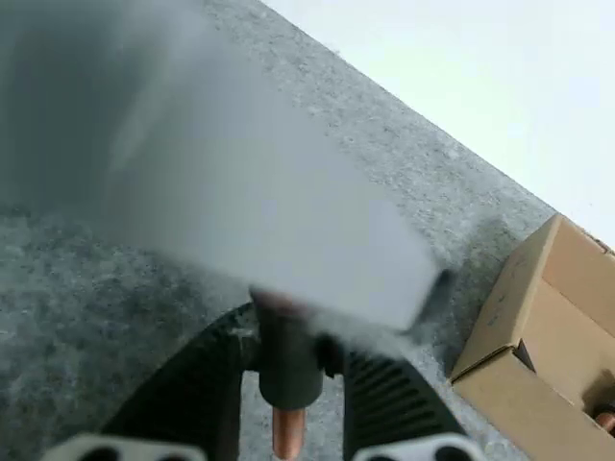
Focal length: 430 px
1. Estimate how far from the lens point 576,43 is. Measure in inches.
14.0 inches
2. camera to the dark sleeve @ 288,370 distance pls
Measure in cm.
10.8 centimeters
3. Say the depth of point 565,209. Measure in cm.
42.7 centimeters
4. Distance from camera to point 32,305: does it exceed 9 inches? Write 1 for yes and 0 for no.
0
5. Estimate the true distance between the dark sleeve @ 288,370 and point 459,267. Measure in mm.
232 millimeters
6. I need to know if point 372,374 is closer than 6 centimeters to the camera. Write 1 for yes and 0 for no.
0
